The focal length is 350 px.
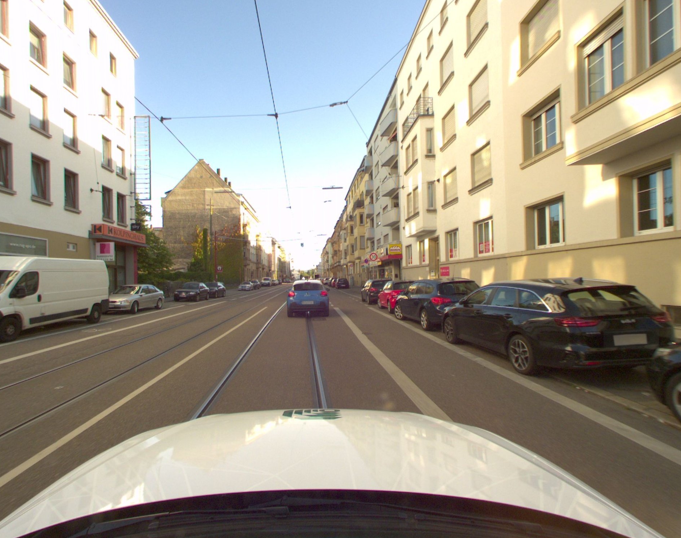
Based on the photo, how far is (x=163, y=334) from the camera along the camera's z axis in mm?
9577

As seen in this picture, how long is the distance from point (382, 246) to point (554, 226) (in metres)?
21.4

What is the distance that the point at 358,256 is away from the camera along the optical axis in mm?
47951

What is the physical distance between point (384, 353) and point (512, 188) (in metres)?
9.65

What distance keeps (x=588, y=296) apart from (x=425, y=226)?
16334 mm

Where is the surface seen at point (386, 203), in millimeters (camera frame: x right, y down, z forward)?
(4285, -6235, 34930)

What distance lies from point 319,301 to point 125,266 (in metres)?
17.4

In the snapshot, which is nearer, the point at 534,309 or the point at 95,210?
the point at 534,309

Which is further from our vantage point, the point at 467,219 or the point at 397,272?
the point at 397,272

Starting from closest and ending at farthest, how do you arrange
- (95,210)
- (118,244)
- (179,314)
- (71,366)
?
(71,366)
(179,314)
(95,210)
(118,244)

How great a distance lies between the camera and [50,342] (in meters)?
8.43

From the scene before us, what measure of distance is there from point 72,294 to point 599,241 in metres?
16.2

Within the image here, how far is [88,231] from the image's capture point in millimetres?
18473

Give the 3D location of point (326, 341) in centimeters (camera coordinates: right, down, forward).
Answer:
(-38, 173, 839)

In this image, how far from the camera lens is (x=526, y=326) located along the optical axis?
5741 millimetres

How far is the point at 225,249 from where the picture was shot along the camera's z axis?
63.0m

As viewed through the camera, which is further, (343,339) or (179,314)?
(179,314)

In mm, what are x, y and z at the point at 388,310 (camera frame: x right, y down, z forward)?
(2156, 1903, 16550)

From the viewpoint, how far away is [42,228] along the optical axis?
15.1m

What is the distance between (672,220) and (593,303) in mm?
4421

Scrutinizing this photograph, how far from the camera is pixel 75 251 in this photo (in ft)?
56.9

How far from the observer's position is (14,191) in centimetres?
1353

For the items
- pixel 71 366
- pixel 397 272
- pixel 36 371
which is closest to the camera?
pixel 36 371
